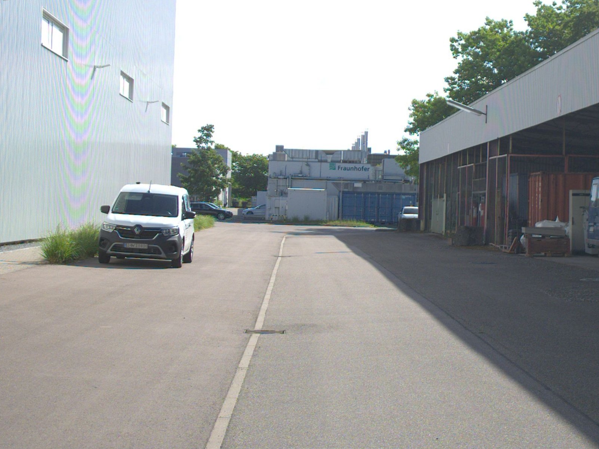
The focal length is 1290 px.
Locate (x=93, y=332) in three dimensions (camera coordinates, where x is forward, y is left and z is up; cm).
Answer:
(1460, 232, -121)

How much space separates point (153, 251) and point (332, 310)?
9593 mm

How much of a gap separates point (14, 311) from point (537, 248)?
26.2 meters

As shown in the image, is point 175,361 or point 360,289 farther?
point 360,289

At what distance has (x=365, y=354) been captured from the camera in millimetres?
13204

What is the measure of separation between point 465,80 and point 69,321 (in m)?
64.9

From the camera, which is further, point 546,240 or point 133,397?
point 546,240

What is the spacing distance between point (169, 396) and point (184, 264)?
1800cm

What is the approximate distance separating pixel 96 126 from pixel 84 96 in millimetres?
2602

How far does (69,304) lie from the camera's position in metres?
17.7

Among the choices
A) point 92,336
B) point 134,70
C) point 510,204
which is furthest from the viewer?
point 134,70

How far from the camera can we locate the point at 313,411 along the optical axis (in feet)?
31.1

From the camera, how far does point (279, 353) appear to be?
44.2 ft

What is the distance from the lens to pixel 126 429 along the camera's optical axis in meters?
8.58

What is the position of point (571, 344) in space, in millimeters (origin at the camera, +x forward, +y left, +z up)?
(13916, -2949, -1295)

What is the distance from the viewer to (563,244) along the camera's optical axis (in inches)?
1461

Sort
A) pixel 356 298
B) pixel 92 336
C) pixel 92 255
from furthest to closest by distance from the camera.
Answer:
pixel 92 255 > pixel 356 298 > pixel 92 336

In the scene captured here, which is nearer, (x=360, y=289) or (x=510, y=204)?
(x=360, y=289)

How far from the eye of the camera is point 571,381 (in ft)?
36.2

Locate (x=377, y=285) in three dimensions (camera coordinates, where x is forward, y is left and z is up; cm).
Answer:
(2408, -146, -114)

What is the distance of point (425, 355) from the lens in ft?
42.9

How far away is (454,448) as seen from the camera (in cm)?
803

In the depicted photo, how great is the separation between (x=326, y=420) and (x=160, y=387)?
1.98 metres
